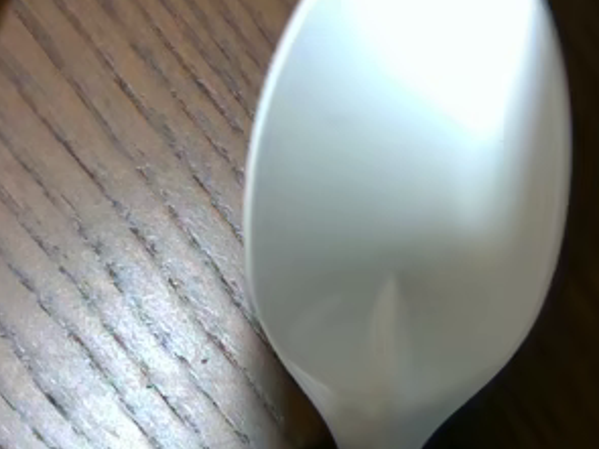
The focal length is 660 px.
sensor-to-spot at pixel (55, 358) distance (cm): 9.7
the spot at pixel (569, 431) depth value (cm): 9.1
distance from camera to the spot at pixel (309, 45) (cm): 7.9
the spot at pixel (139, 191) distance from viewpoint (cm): 9.1
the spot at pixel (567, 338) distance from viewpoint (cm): 8.8
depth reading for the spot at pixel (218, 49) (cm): 8.7
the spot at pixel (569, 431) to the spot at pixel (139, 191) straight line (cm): 6.9
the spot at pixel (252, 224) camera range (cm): 8.4
